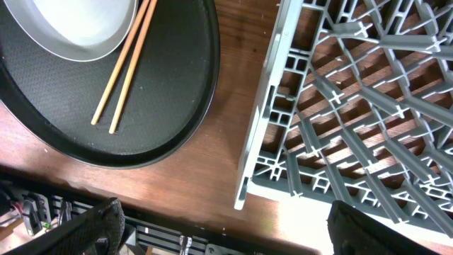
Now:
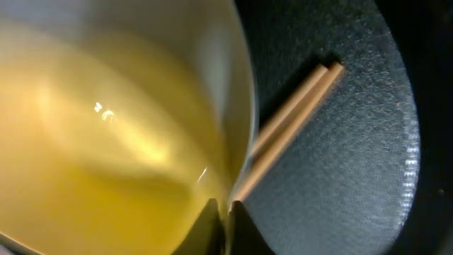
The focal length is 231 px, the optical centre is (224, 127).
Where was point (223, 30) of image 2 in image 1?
out of view
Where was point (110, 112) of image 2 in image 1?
out of view
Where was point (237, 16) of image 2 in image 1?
out of view
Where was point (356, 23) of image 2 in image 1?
out of view
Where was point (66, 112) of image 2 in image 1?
out of view
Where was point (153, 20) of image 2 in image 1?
out of view
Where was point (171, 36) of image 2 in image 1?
out of view
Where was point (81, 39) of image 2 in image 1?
out of view
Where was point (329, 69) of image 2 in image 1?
out of view
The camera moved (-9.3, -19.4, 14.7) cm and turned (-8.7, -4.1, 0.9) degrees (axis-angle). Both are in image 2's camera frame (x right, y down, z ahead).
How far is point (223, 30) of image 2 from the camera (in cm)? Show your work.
Match in image 1: out of view, so can't triangulate
Estimated depth ~ 9.0 cm
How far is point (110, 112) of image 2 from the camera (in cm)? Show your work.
Match in image 1: out of view, so can't triangulate
Estimated depth ~ 11.1 cm
